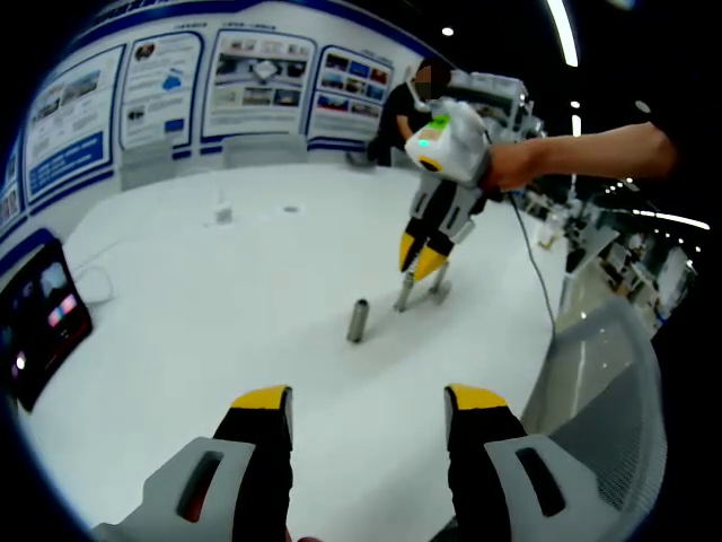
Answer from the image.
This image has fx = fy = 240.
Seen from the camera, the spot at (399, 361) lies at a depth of 25.4 cm.
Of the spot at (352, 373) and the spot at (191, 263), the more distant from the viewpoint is the spot at (191, 263).
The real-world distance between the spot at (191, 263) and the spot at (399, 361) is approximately 34.5 cm.
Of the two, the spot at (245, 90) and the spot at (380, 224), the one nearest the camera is the spot at (380, 224).
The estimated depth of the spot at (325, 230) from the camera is 48.4 cm.
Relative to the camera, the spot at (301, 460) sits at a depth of 14.8 cm.
